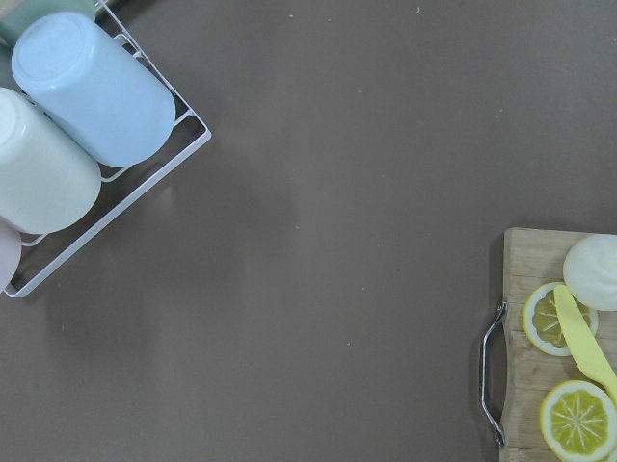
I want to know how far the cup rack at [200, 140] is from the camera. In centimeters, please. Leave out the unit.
38.6

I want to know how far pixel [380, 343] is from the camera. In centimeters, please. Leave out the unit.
36.6

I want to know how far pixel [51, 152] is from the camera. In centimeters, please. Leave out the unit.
27.0

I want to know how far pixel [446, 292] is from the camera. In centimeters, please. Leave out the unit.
37.0

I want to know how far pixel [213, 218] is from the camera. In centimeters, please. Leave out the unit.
38.5

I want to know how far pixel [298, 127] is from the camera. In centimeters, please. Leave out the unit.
39.4

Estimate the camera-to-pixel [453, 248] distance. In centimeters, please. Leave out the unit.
37.4

